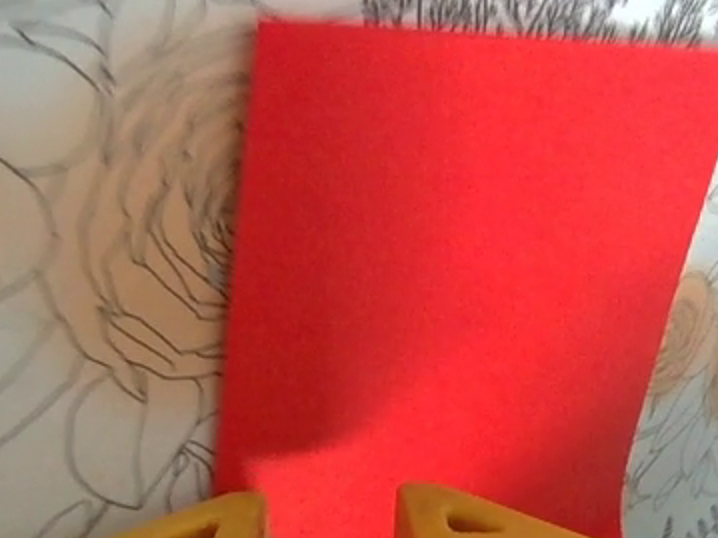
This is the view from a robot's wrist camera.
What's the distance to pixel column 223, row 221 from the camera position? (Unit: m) Measured from the camera, pixel column 223, row 221 is 0.083 metres away.
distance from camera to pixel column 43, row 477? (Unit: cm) Relative to the camera, pixel column 43, row 477 sits at a depth of 8.0 centimetres.
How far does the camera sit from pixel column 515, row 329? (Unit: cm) Looking through the camera, pixel column 515, row 329 is about 11.9 centimetres away.
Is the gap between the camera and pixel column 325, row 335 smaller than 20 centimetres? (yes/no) Yes
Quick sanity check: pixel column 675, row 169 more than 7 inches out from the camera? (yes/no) No
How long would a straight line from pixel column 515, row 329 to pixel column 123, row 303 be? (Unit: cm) Measured in 3D, the distance from pixel column 515, row 329 to pixel column 123, row 303 is 6.3 centimetres.
